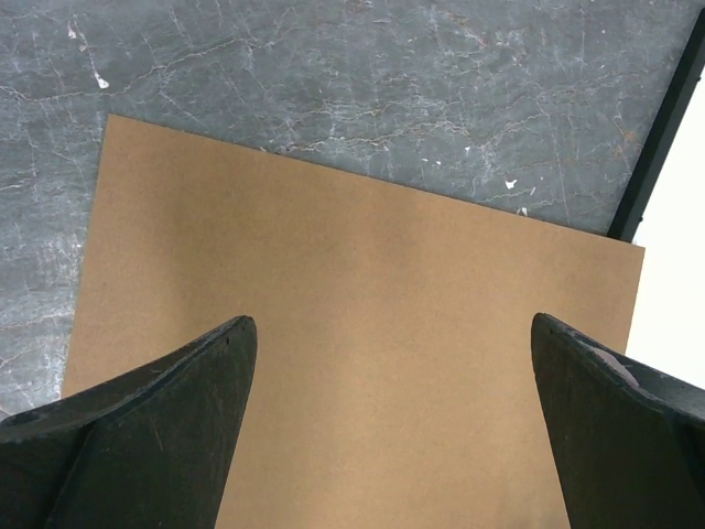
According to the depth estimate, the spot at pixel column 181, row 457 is 100 mm from the camera.
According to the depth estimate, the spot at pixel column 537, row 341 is 136 mm from the camera.
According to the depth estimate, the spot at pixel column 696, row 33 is 404 mm from the camera.
